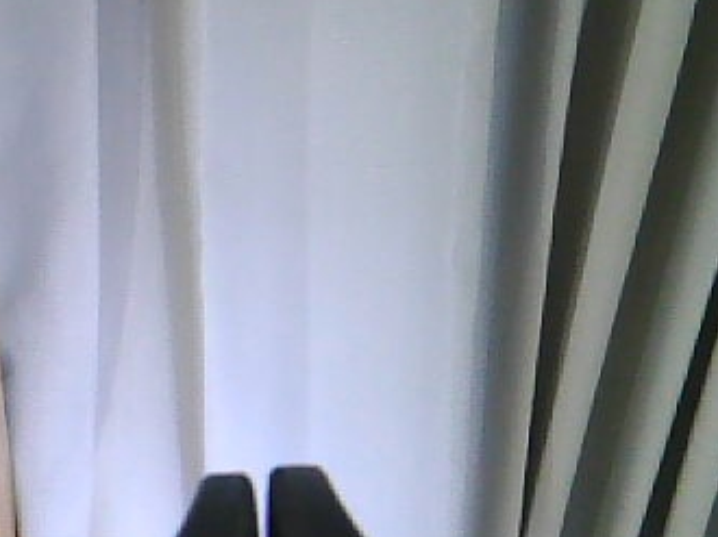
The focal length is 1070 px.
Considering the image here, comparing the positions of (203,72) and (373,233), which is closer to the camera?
(203,72)

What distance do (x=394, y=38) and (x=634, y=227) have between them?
12.64 inches

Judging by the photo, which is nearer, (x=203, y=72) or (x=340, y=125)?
(x=203, y=72)

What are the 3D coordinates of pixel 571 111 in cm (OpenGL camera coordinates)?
(18.8, 13.9, -98.7)

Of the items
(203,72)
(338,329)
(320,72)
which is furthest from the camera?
(338,329)

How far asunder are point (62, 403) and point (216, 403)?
0.145 metres

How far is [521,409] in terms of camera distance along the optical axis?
1086 mm

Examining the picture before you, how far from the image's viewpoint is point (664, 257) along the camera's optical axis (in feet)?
3.497

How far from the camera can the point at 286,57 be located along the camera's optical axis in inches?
32.47

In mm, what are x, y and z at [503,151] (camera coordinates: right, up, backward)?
(125, 102, -958)

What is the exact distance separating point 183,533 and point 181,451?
2.771 ft

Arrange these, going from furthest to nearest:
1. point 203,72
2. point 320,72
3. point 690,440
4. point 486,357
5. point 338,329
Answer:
point 690,440
point 486,357
point 338,329
point 320,72
point 203,72

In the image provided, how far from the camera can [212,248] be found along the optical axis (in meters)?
0.829

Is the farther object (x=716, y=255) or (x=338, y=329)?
(x=716, y=255)

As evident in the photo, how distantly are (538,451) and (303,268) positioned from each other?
1.256ft

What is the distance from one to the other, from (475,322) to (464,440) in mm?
111

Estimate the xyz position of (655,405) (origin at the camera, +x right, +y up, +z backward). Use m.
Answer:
(0.295, -0.138, -1.117)

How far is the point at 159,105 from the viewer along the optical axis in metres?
0.824

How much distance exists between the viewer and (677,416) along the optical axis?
1.142 m

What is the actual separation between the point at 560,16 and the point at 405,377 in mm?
325

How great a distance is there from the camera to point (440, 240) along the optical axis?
2.934 feet

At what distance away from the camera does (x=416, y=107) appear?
2.798ft

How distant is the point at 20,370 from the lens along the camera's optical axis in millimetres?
897
